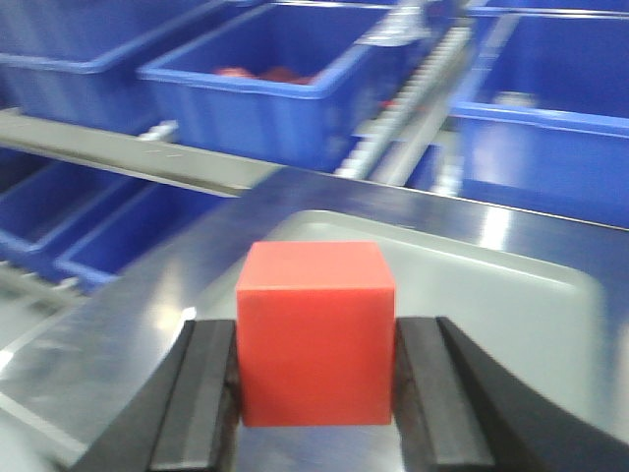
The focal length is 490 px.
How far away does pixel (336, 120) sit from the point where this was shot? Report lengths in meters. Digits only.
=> 0.812
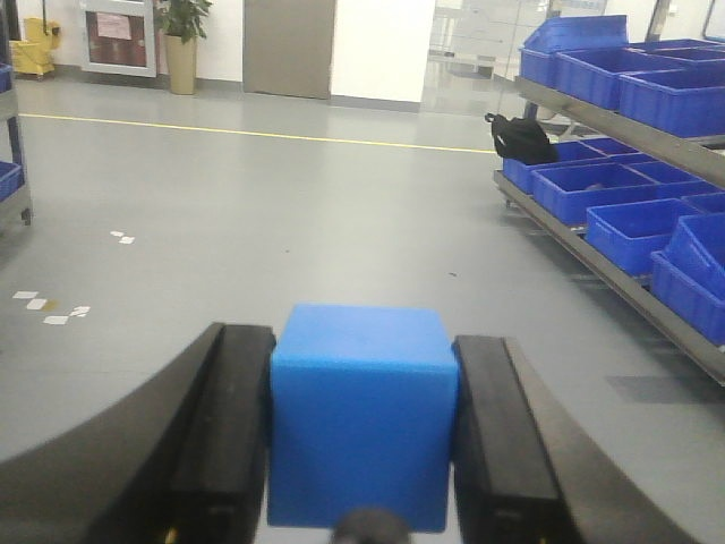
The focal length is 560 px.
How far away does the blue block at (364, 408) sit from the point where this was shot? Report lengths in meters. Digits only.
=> 0.101
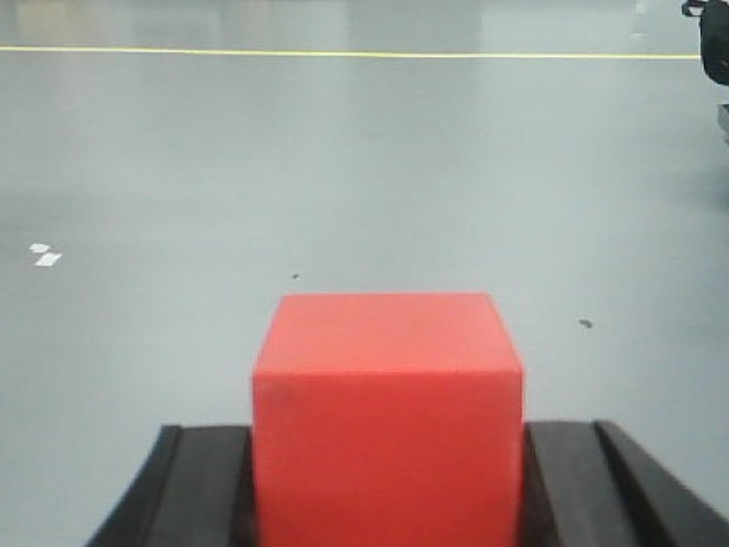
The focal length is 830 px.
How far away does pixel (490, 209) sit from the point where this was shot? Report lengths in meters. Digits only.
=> 2.385
